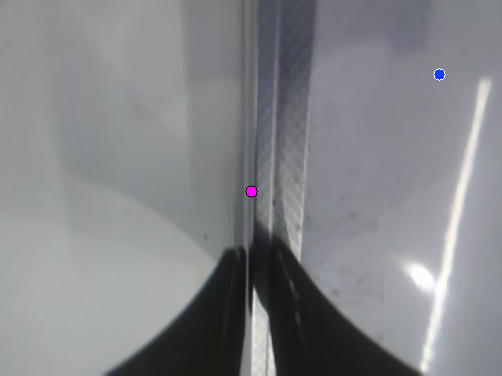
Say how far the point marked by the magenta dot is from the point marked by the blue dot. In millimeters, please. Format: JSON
{"answer_mm": 62}
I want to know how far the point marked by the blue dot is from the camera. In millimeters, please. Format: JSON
{"answer_mm": 109}
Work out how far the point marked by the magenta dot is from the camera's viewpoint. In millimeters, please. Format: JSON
{"answer_mm": 114}
